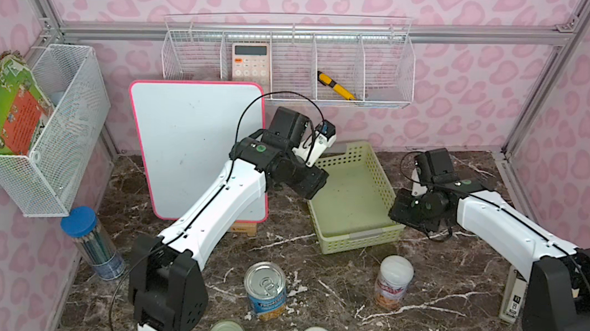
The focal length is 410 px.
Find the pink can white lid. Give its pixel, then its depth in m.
(396, 272), 0.849 m
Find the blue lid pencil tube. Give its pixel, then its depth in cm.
(81, 223), 83.0 cm
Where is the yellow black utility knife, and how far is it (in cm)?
(325, 79), 101.0 cm
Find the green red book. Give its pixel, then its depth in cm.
(12, 105), 74.3 cm
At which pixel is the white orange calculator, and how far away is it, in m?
(250, 60), 0.965 m
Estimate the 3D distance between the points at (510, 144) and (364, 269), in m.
0.64
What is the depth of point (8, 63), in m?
0.72
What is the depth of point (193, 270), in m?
0.51
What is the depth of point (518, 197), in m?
1.15
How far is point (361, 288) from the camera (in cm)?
95.2
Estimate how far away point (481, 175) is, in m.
1.18
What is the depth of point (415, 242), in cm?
103.6
